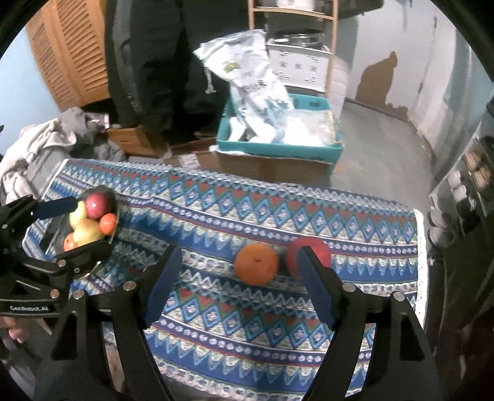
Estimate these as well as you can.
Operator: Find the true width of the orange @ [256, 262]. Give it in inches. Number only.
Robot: 2.6
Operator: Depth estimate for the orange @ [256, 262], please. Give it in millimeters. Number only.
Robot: 260
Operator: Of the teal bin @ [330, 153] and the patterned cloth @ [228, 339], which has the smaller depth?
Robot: patterned cloth
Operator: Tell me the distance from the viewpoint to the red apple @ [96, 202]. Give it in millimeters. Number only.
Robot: 331
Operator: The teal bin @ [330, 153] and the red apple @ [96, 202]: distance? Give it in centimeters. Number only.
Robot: 58.4
